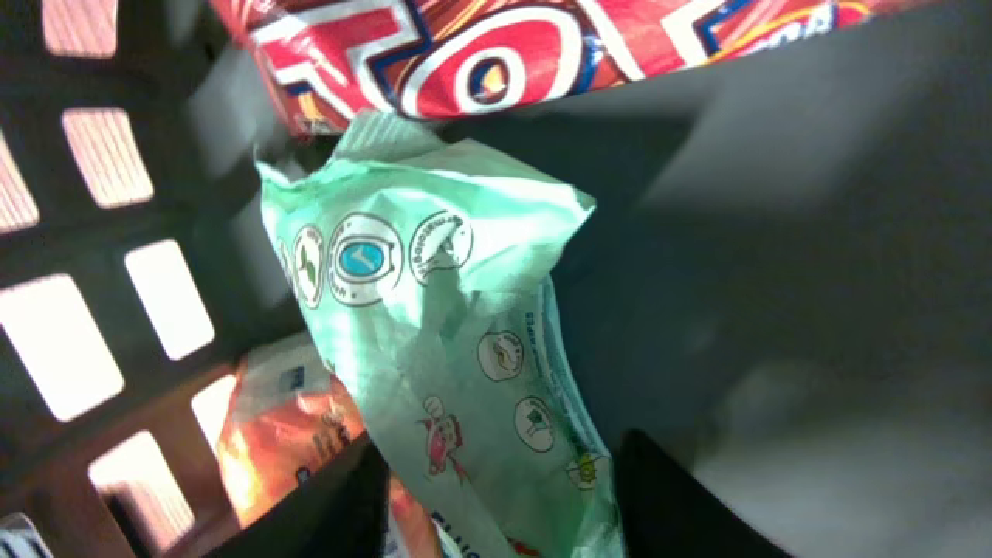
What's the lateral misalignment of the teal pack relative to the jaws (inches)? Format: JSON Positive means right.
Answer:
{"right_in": -0.4}
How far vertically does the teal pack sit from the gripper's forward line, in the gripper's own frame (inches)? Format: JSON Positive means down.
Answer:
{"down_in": -1.7}
